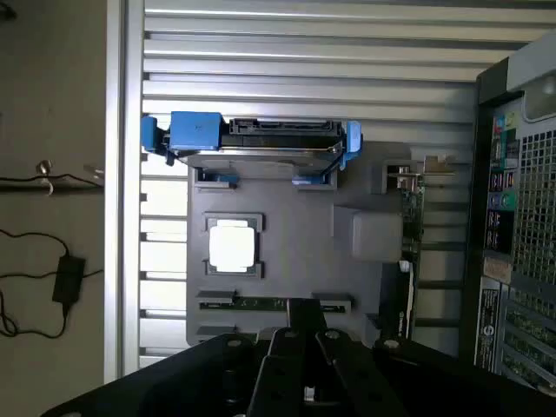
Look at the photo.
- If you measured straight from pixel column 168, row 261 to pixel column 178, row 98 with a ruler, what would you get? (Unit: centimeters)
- It comes to 16 centimetres.
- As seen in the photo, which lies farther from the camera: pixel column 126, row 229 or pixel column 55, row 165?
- That would be pixel column 55, row 165.
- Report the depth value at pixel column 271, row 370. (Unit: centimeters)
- Somewhere near 8 centimetres.
